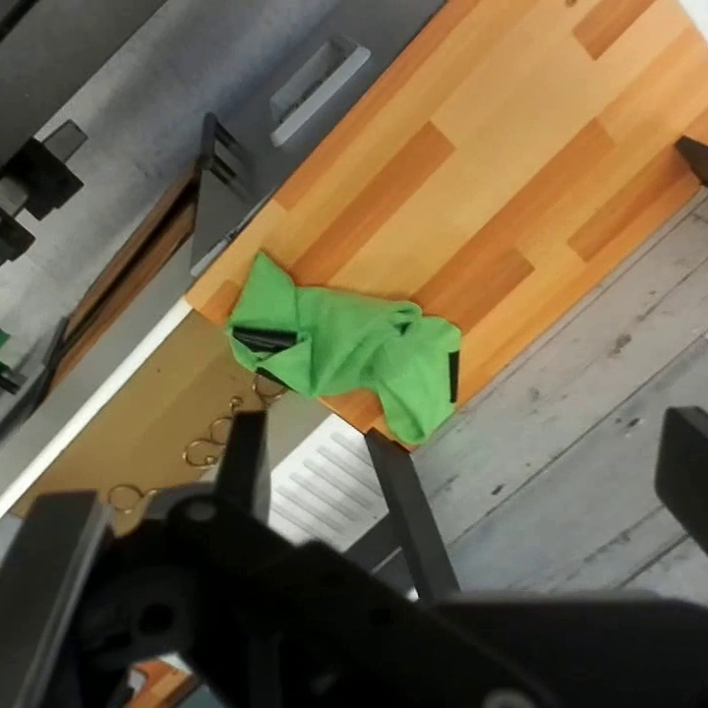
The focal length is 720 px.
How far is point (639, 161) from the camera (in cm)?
51.1
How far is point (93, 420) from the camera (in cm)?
61.1
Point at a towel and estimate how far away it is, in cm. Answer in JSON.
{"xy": [352, 338], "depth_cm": 55.5}
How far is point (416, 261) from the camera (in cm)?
55.5
